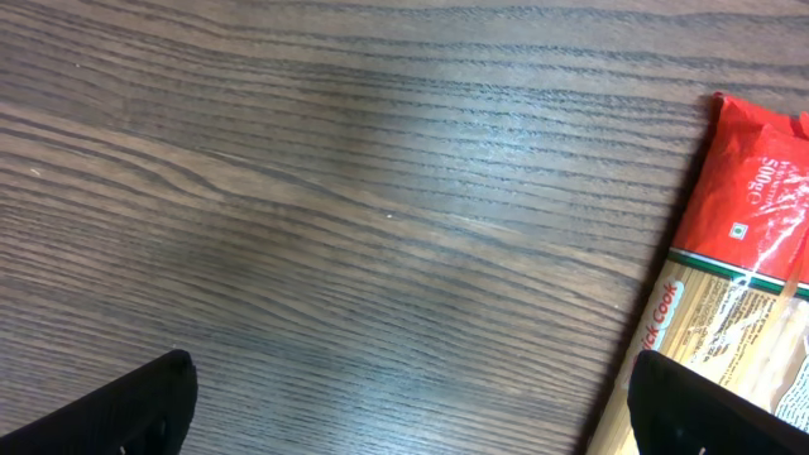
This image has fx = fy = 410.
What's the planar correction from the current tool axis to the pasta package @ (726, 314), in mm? 130 mm right; 31 mm down
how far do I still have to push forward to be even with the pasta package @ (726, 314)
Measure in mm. ~62 mm
